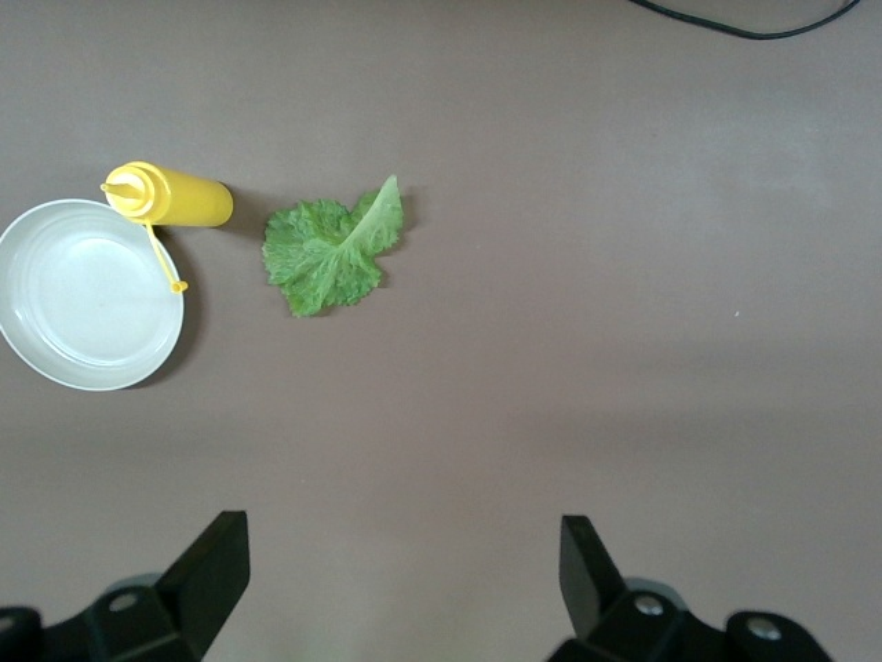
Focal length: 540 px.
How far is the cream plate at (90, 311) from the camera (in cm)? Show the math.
Physical size ≈ 19.5 cm
Edges: (91, 202), (91, 389)
Apparent size = 389 − 202 = 187 px
Depth = focal length × physical size ÷ apparent size = 540 × 19.5 ÷ 187 = 56.3 cm
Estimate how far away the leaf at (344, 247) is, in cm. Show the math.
Physical size ≈ 14.4 cm
Edges: (268, 270), (399, 232)
Apparent size = √((399 − 268)² + (270 − 232)²) = 136 px
Depth = focal length × physical size ÷ apparent size = 540 × 14.4 ÷ 136 = 57.2 cm
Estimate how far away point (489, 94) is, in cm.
52.7
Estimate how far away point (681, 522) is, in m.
0.608
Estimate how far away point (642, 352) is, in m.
0.573
